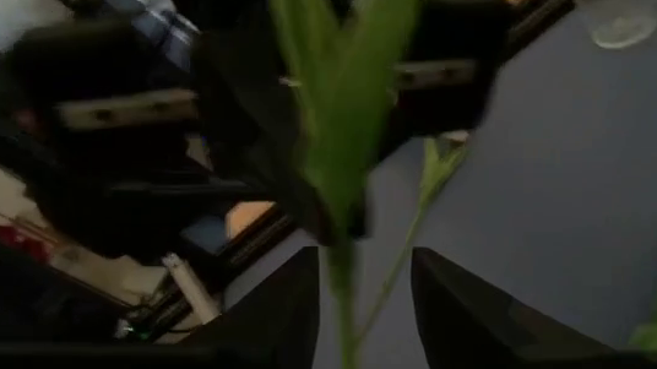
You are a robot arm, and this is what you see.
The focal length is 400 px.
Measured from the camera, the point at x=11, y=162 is 46 centimeters away.
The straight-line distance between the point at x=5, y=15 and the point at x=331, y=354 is 437 centimeters.
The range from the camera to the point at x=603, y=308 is 29 centimeters.
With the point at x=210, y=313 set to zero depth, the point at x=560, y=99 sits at -12 centimeters.
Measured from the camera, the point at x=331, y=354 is 42 centimeters away.
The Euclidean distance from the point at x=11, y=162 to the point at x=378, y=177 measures 45 centimeters.
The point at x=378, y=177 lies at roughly 56 centimeters from the camera.
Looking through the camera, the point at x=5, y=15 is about 340 centimeters away.
